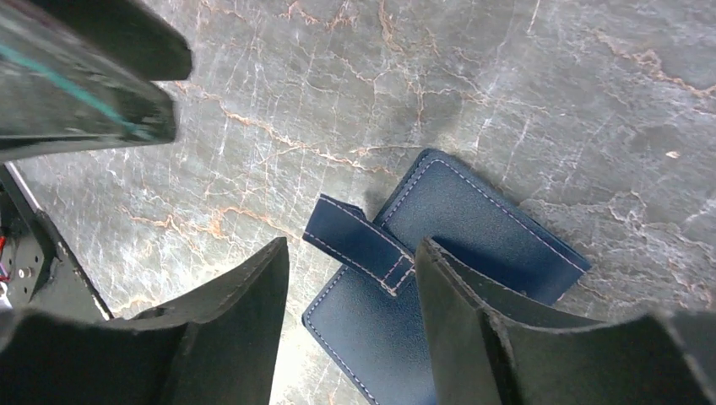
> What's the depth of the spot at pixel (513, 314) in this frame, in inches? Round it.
Somewhere near 3 in.
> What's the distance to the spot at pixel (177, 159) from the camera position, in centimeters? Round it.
I'd estimate 25 cm.
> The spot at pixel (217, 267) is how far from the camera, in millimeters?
I'd estimate 231 mm.
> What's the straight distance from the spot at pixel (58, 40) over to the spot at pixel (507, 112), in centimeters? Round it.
Approximately 14 cm.
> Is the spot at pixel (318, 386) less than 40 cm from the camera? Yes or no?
Yes.
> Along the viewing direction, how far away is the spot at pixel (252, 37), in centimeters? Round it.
21 cm, roughly.
